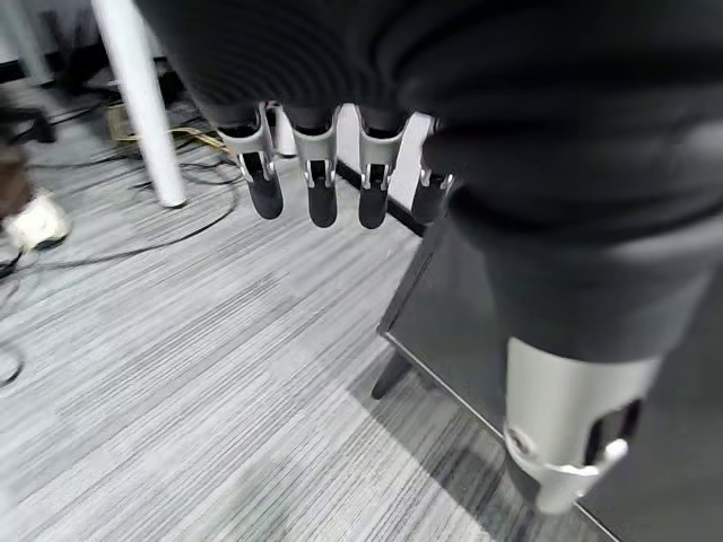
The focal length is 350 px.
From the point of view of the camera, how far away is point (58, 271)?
2.339 ft

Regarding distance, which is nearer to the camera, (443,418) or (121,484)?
(121,484)

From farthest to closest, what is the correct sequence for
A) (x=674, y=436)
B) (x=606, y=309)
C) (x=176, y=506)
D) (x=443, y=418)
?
1. (x=443, y=418)
2. (x=176, y=506)
3. (x=674, y=436)
4. (x=606, y=309)

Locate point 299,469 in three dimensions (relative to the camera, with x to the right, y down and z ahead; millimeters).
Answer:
(-108, 290, 579)

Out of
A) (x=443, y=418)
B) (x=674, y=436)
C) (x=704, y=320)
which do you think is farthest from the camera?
(x=443, y=418)

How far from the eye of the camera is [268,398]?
639 mm

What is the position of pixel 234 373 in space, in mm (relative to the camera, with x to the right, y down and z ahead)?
(-244, 150, 654)

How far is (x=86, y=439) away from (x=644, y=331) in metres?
0.726

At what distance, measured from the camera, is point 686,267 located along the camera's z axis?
0.207ft

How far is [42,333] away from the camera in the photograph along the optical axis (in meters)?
0.637

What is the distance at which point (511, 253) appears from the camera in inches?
2.97

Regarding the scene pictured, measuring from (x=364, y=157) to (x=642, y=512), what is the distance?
1.500 feet

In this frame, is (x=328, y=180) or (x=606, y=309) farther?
(x=328, y=180)

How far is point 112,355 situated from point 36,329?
0.489 ft

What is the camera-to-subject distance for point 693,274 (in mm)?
65

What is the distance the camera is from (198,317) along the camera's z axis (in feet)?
2.325

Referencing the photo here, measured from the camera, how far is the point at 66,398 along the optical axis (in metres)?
0.583

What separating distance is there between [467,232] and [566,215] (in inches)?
0.88

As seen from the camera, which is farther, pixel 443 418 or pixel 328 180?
pixel 443 418

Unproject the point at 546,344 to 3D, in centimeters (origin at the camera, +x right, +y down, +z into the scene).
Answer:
(4.6, 1.3, 9.0)

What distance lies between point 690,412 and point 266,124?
0.360m

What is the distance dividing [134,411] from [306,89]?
2.246ft

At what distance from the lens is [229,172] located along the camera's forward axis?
37.88 inches
